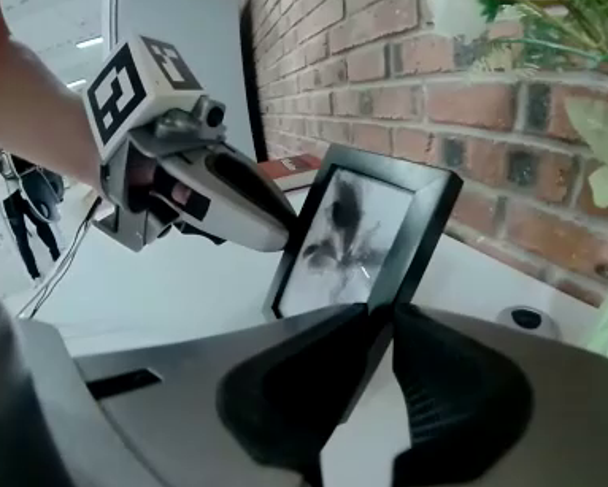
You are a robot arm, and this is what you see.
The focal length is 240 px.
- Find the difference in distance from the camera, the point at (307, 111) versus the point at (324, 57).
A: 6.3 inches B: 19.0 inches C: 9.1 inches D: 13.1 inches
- A: 6.3 inches
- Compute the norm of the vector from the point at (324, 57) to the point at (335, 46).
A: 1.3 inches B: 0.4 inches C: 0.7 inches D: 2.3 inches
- D: 2.3 inches
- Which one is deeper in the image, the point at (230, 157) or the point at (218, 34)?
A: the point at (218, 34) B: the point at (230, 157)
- A: the point at (218, 34)
